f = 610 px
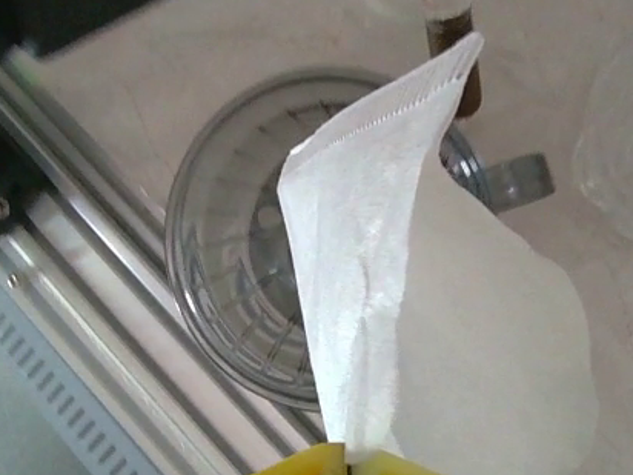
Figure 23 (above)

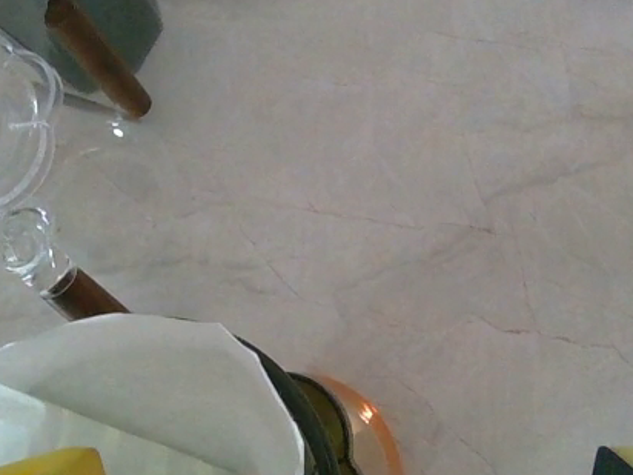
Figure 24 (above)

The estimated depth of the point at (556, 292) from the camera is 0.297m.
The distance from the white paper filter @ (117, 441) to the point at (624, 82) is 0.302m.
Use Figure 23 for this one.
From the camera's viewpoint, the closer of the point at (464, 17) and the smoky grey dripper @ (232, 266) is the smoky grey dripper @ (232, 266).
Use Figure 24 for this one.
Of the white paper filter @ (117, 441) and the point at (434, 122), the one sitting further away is the point at (434, 122).
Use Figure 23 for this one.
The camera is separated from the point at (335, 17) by 0.360m.
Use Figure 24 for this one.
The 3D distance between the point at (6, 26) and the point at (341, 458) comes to 0.270m.
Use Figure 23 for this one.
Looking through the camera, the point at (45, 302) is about 0.413m away.
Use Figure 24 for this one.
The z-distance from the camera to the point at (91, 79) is 0.376m.
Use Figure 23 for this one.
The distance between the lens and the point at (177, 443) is 0.387m.
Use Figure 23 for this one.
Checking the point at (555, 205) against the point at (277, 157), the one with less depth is the point at (277, 157).
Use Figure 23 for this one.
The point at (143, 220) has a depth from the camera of 0.394m.
